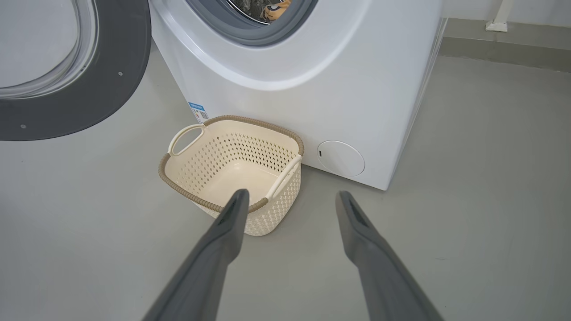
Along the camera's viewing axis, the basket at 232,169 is 58.9 centimeters out.
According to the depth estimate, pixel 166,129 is 77.4 centimeters from the camera.
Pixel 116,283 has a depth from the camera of 41.0 centimeters.
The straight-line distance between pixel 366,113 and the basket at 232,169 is 38.0 centimeters.
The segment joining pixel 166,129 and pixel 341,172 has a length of 63.6 centimeters.
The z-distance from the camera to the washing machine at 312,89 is 36.2 centimeters.
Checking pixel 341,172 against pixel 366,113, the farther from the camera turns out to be pixel 341,172.
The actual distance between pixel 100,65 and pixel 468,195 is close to 75.1 centimeters.
